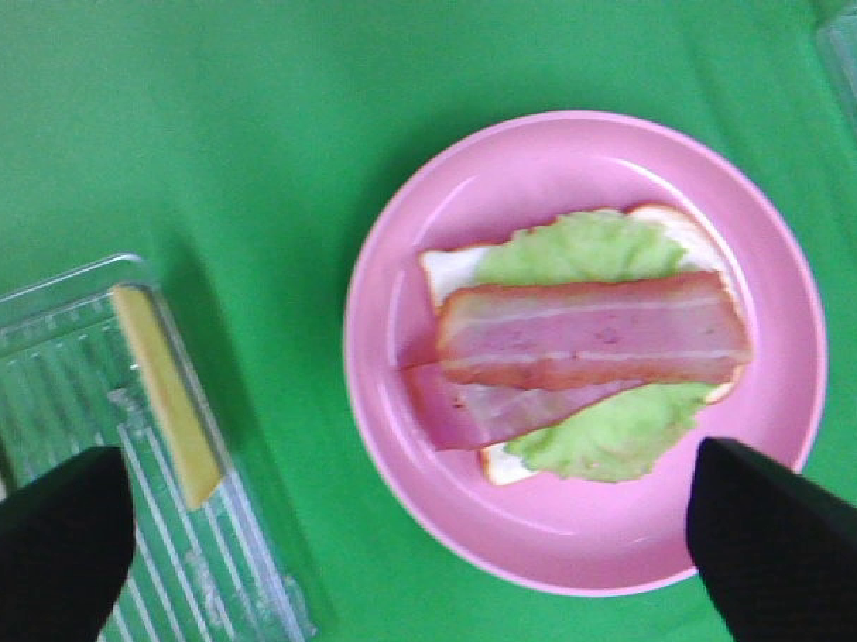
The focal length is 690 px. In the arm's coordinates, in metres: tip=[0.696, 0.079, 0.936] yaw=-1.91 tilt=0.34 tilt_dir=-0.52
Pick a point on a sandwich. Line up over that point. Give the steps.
Sandwich: at (592, 330)
Where the gripper would land: (374, 366)
Error right in the picture ≈ 0.093 m
Error up in the picture ≈ 0.017 m
Picture right, in the arm's axes = (cos(yaw), sin(yaw)) = (cos(-1.91), sin(-1.91)) = (-0.333, -0.943)
Picture up, in the arm's axes = (-sin(yaw), cos(yaw)) = (0.943, -0.333)
Move = error right × picture right + error up × picture up = 0.093 × (-0.333, -0.943) + 0.017 × (0.943, -0.333) = (-0.015, -0.093) m
Goal = tip + move = (0.696, 0.079) + (-0.015, -0.093) = (0.681, -0.014) m
Distance to move = √((-0.015)² + (-0.093)²) = 0.094 m
Already lined up (within 0.02 m)? 0.094 ≥ 0.02, so no
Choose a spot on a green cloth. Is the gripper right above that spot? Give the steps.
Green cloth: at (232, 141)
Where the gripper would land: (374, 366)
Error right in the picture ≈ -0.066 m
Error up in the picture ≈ 0.100 m
Picture right, in the arm's axes = (cos(yaw), sin(yaw)) = (cos(-1.91), sin(-1.91)) = (-0.333, -0.943)
Picture up, in the arm's axes = (-sin(yaw), cos(yaw)) = (0.943, -0.333)
Move = error right × picture right + error up × picture up = -0.066 × (-0.333, -0.943) + 0.100 × (0.943, -0.333) = (0.116, 0.029) m
Goal = tip + move = (0.696, 0.079) + (0.116, 0.029) = (0.812, 0.108) m
Distance to move = √(0.116² + 0.029²) = 0.120 m
Lined up (within 0.02 m)? 0.120 ≥ 0.02, so no
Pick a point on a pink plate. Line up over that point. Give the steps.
Pink plate: at (568, 536)
Where the gripper would land: (374, 366)
Error right in the picture ≈ 0.089 m
Error up in the picture ≈ -0.077 m
Picture right, in the arm's axes = (cos(yaw), sin(yaw)) = (cos(-1.91), sin(-1.91)) = (-0.333, -0.943)
Picture up, in the arm's axes = (-sin(yaw), cos(yaw)) = (0.943, -0.333)
Move = error right × picture right + error up × picture up = 0.089 × (-0.333, -0.943) + (-0.077) × (0.943, -0.333) = (-0.102, -0.058) m
Goal = tip + move = (0.696, 0.079) + (-0.102, -0.058) = (0.594, 0.021) m
Distance to move = √((-0.102)² + (-0.058)²) = 0.117 m
Already lined up (within 0.02 m)? 0.117 ≥ 0.02, so no
